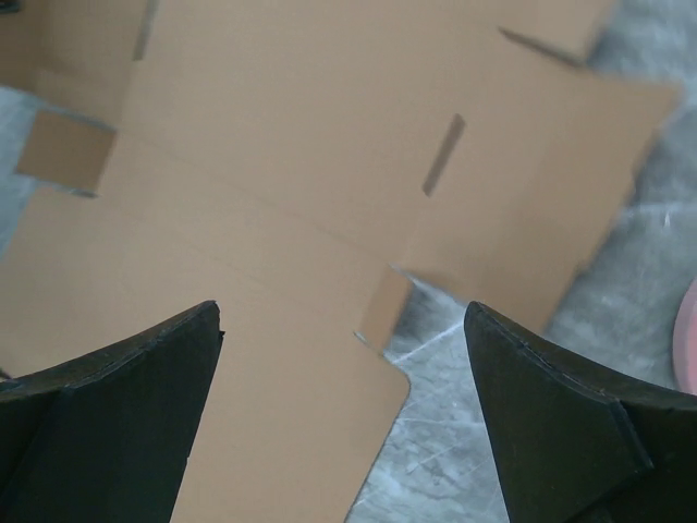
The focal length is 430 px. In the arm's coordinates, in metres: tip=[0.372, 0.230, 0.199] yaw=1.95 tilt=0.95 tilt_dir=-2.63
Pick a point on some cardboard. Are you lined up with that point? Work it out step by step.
Cardboard: pixel (310, 146)
Going straight down, the gripper lands at: (396, 298)
Error right in the picture: about -0.069 m
Error up in the picture: about 0.123 m
Picture right, in the arm's axes = (cos(yaw), sin(yaw)) = (cos(1.95), sin(1.95)) = (-0.370, 0.929)
Picture up, in the arm's axes = (-sin(yaw), cos(yaw)) = (-0.929, -0.370)
Move = error right * picture right + error up * picture up = -0.069 * (-0.370, 0.929) + 0.123 * (-0.929, -0.370) = (-0.089, -0.110) m
Goal = tip + move = (0.372, 0.230) + (-0.089, -0.110) = (0.283, 0.120) m
Length of the move = sqrt((-0.089)^2 + (-0.110)^2) = 0.141 m
Lined up (within 0.02 m)? 0.141 >= 0.02, so no
